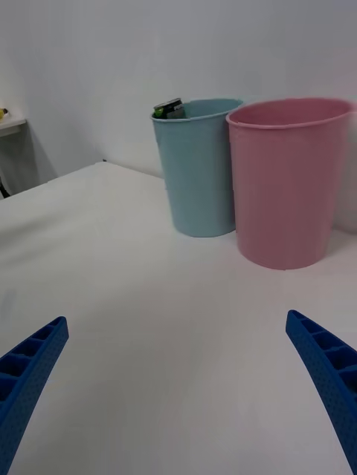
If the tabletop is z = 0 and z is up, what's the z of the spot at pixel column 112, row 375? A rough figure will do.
Approx. 0 mm

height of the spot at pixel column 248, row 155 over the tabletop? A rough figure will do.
Approx. 183 mm

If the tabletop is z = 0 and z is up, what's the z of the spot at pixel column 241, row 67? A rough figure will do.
Approx. 268 mm

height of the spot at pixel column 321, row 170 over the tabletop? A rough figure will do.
Approx. 160 mm

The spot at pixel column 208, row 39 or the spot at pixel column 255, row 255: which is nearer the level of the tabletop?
The spot at pixel column 255, row 255

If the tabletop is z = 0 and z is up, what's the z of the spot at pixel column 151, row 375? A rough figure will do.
Approx. 0 mm

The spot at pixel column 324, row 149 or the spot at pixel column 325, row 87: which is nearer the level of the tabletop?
The spot at pixel column 324, row 149

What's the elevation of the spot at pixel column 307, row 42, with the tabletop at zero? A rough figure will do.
Approx. 294 mm

